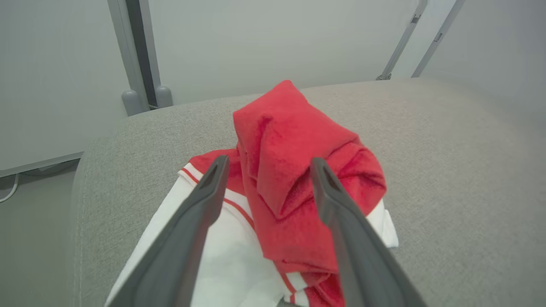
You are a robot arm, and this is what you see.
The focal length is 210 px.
Q: Which is more close to camera, pixel (x=498, y=114) or the red-and-white garment at pixel (x=294, y=178)?
A: The red-and-white garment at pixel (x=294, y=178)
Q: Which object has the greater depth, pixel (x=148, y=168) or pixel (x=250, y=58)?
A: Pixel (x=250, y=58)
Q: Compare the depth of pixel (x=379, y=175) and pixel (x=248, y=234); which is closer to the camera?
A: Pixel (x=379, y=175)
Q: What's the straight distance from pixel (x=379, y=175) over to the red-and-white garment at pixel (x=294, y=178)? Round it.
A: Approx. 7 centimeters
Q: Quick one: depth of pixel (x=376, y=124)? Round it.
A: Approx. 34 centimeters
Q: What's the camera depth reading for pixel (x=148, y=203)? Round it.
A: Approx. 19 centimeters
Q: dist pixel (x=148, y=168) to pixel (x=250, y=58)? Round it.
A: Approx. 53 centimeters
